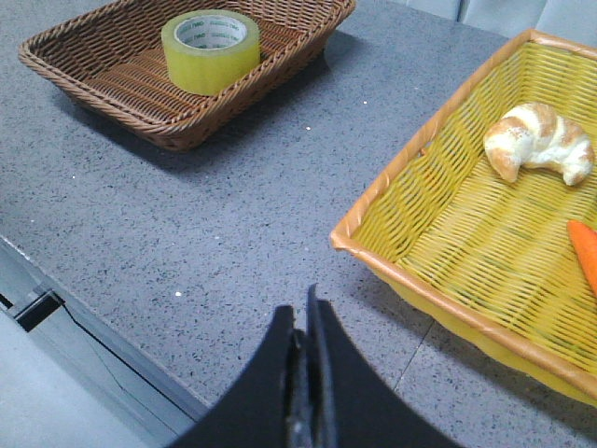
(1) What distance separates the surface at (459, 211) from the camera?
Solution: 41.5 centimeters
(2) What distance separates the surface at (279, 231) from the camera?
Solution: 41.2 centimeters
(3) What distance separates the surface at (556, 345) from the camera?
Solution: 33.0 centimeters
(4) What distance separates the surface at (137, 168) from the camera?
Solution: 46.4 centimeters
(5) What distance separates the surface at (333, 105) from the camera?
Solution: 54.0 centimeters
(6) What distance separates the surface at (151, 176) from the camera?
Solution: 45.6 centimeters
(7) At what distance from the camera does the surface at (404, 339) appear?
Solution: 34.4 centimeters
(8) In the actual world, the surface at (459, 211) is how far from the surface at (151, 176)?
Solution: 29.5 centimeters
